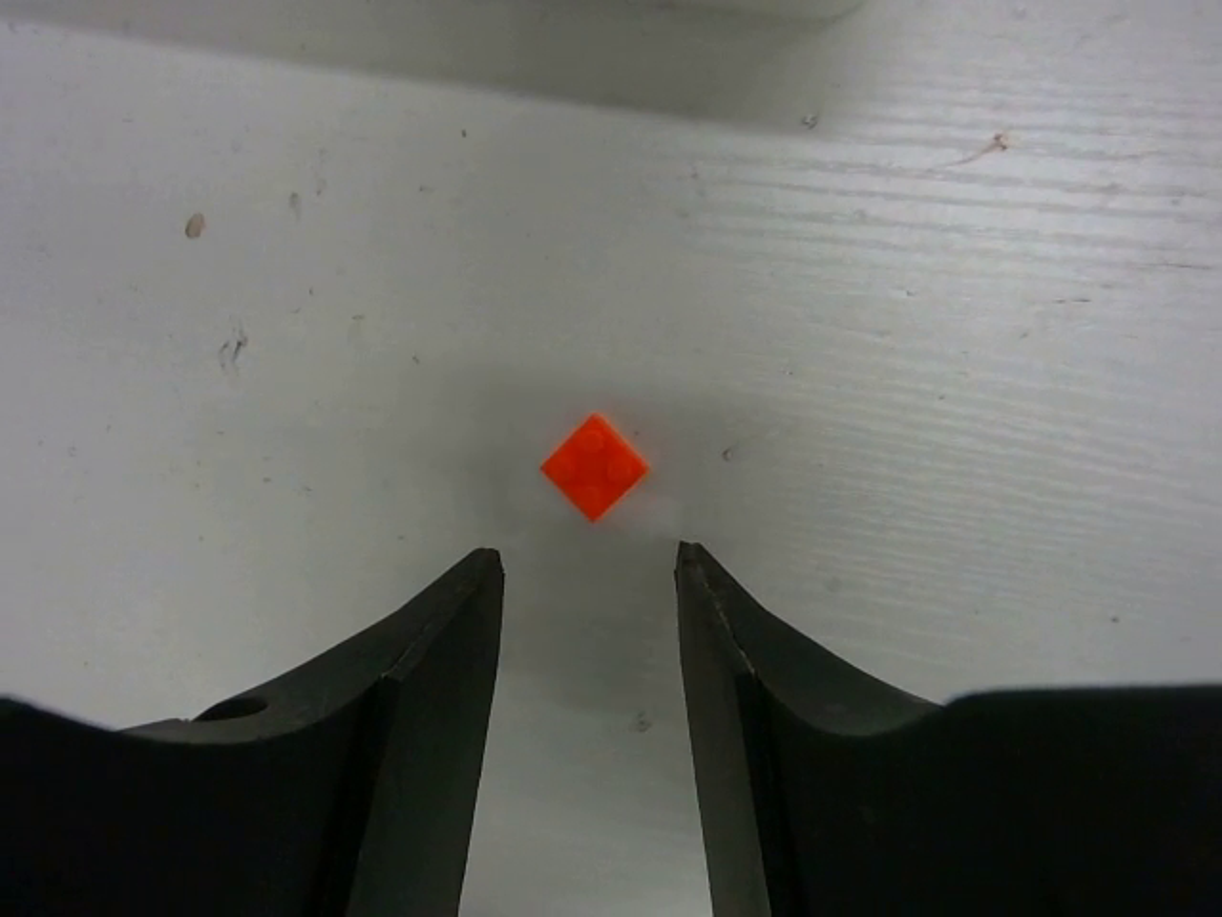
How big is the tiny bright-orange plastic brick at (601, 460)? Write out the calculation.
Actual size ≈ 1.7 cm
Edges: (566, 496), (623, 439)
Size in pixels = √((623 - 566)² + (496 - 439)²) = 81 px
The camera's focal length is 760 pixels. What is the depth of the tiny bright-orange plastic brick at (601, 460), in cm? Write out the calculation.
Depth = focal length × actual size / size in pixels = 760 × 1.7 / 81 = 16.0 cm
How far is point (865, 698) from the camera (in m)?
0.07
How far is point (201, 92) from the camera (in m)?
0.16
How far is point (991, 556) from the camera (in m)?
0.14
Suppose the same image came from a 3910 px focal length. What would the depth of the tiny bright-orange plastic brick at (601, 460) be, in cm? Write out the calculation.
Depth = focal length × actual size / size in pixels = 3910 × 1.7 / 81 = 82.1 cm
